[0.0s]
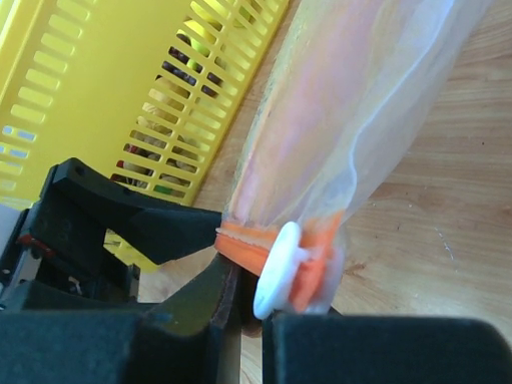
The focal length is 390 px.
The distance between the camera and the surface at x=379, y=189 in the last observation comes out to 11.6 inches.
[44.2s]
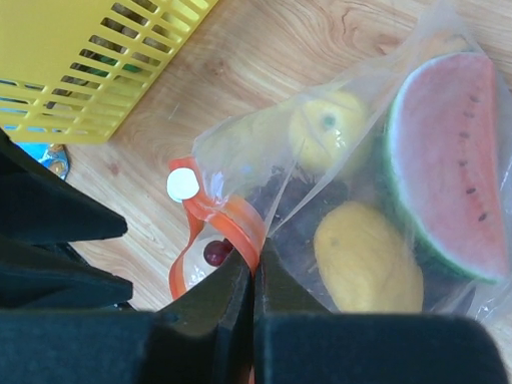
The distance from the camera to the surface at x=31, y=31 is 11.4 inches.
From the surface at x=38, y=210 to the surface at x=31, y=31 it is 6.0 inches.
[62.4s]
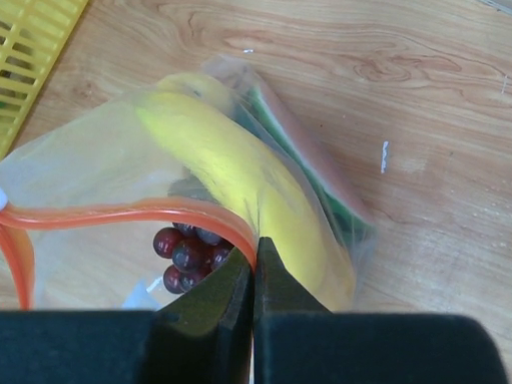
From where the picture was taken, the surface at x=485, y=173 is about 11.3 inches away.
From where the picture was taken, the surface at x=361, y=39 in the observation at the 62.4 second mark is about 12.7 inches away.
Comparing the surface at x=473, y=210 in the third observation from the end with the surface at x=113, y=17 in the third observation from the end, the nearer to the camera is the surface at x=473, y=210 in the third observation from the end.
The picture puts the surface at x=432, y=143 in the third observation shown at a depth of 11.9 inches.
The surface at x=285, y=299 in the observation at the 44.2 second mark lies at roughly 3.4 inches from the camera.
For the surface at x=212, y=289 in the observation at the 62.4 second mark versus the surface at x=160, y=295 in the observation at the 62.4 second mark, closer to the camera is the surface at x=212, y=289 in the observation at the 62.4 second mark.
